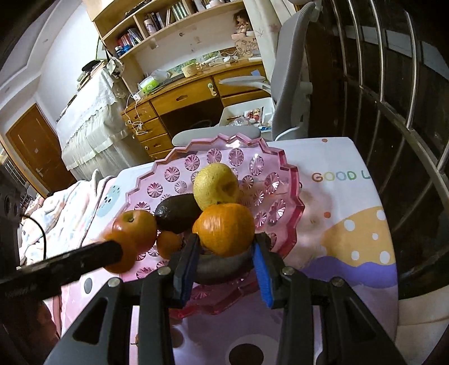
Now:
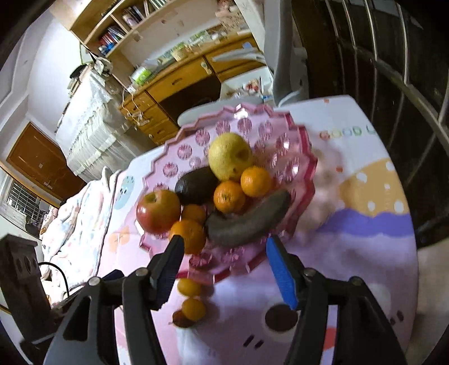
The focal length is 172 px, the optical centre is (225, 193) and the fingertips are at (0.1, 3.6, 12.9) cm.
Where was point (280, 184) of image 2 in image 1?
[262, 225]
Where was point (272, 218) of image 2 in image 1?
[249, 260]
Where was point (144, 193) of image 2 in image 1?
[124, 209]
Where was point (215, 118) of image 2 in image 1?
[208, 145]
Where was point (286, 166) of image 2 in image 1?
[271, 207]
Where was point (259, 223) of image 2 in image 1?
[234, 263]
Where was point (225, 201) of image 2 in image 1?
[203, 234]
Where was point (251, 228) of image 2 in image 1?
[224, 268]
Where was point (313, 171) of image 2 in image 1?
[298, 217]
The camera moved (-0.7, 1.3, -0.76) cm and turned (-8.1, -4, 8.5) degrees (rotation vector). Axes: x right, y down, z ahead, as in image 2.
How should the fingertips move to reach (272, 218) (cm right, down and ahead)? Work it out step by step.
Same point in image 1: (249, 260)
Lens distortion: too large to triangulate
Estimated depth ~ 15.8 cm
Right of the camera ~ 4.5 cm
Down from the camera ~ 2.3 cm
From the fingertips = (right, down, depth) - fingertips = (4.5, 2.3, 15.8) - (0.1, 3.6, 12.9) = (4.4, -1.3, 2.9) cm
Between the fingers? no
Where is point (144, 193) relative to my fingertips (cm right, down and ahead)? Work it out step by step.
Same point in image 1: (124, 209)
Lens distortion: too large to triangulate
Estimated depth ~ 27.6 cm
Right of the camera ~ -14.0 cm
Down from the camera ~ 0.0 cm
From the fingertips = (right, down, depth) - fingertips = (-14.0, 0.0, 27.6) - (0.1, 3.6, 12.9) = (-14.1, -3.6, 14.7) cm
Between the fingers? no
